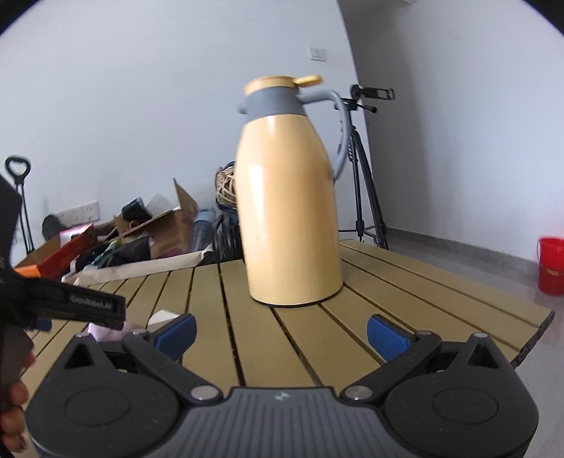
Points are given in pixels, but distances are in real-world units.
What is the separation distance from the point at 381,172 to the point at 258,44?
6.795 feet

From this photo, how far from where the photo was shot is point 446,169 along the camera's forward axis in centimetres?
188.8

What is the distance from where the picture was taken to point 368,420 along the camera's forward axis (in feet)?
0.150

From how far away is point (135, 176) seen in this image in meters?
1.007

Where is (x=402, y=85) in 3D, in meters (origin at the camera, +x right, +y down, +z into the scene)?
(1.172, -1.664, 2.007)

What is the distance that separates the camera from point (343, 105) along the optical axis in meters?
0.292

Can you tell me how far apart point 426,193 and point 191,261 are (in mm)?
2301

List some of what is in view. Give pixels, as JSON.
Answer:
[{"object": "tripod", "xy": [363, 176]}, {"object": "red bucket", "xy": [552, 264]}]

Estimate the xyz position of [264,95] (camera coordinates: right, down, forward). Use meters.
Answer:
(-0.025, -0.211, 0.304)

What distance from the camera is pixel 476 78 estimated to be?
49.91 inches

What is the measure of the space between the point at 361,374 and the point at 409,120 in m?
2.633

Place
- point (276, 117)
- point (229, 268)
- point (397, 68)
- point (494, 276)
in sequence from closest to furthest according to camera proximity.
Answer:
point (276, 117) < point (229, 268) < point (494, 276) < point (397, 68)

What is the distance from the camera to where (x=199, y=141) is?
1059 millimetres

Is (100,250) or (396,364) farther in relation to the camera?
(100,250)

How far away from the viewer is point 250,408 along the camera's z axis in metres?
0.051

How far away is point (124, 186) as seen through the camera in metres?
1.000

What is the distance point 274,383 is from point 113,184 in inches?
46.26
